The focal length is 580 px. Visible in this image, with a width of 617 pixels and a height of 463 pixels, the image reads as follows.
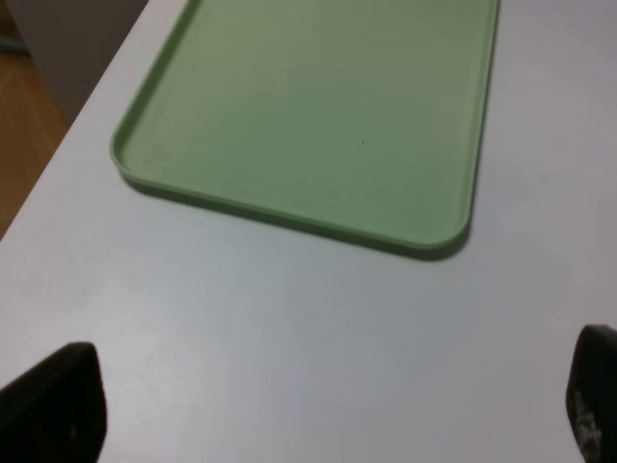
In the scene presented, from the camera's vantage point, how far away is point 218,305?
38.4 centimetres

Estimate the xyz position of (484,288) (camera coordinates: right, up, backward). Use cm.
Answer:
(12.0, -4.1, -40.0)

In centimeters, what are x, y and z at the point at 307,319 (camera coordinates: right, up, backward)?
(0.0, -5.9, -38.2)

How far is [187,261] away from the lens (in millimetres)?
400

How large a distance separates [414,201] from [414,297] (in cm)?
7.7

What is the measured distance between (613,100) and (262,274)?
338 mm

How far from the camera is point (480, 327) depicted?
0.39 m

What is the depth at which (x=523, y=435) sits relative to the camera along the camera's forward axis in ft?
1.15

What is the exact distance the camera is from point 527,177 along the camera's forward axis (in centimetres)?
45.4

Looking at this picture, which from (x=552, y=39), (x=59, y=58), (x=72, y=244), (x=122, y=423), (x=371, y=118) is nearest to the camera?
(x=122, y=423)

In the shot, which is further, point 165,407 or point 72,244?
point 72,244

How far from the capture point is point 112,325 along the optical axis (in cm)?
37.3

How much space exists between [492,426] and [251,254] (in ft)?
0.61

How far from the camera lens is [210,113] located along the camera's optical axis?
1.545ft

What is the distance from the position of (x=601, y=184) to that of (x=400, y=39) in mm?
210

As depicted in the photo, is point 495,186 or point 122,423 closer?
point 122,423

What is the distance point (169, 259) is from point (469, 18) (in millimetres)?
356

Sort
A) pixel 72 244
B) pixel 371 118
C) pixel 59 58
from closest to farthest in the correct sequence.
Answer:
pixel 72 244, pixel 371 118, pixel 59 58

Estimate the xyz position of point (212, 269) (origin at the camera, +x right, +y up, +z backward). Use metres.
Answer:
(-0.064, -0.028, -0.398)

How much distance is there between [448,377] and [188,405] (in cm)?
15.9

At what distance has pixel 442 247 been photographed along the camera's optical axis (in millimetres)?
415

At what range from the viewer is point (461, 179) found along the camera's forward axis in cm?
44.5
